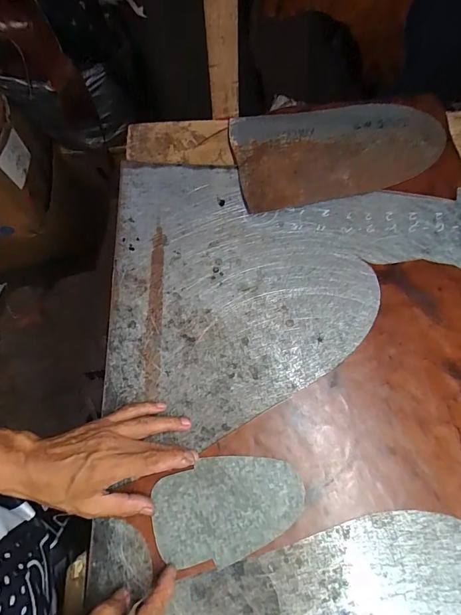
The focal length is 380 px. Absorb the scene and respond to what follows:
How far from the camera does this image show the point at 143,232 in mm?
485

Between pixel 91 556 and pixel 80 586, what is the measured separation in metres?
0.029

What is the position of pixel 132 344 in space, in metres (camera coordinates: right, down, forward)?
(-0.114, 0.043, 0.440)

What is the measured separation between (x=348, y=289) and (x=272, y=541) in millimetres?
288

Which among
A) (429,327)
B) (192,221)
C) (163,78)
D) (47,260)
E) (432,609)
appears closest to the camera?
(432,609)

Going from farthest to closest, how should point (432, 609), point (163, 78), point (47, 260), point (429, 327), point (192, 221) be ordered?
point (47, 260) > point (163, 78) > point (192, 221) > point (429, 327) > point (432, 609)

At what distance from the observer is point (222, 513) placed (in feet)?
1.252

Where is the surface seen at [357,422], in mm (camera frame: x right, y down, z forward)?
(138, 125, 409)

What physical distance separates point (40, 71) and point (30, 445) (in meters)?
1.157

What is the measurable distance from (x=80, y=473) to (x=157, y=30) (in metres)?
1.229

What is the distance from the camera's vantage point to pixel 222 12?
42.9 centimetres

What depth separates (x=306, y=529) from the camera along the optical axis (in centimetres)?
37.9

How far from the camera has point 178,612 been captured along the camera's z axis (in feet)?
1.170

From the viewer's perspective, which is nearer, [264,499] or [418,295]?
[264,499]

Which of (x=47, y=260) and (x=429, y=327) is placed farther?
(x=47, y=260)

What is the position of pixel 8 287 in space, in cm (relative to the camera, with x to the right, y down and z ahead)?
(-83.6, -7.4, 142.6)

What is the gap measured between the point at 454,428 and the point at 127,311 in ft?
1.276

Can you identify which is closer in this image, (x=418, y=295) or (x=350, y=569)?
(x=350, y=569)

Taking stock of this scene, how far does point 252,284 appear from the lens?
0.466 meters

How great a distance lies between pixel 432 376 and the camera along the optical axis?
42.7 cm

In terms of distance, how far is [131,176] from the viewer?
50.7 centimetres

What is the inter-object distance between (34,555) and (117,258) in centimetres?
31.6

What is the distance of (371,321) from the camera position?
451 mm
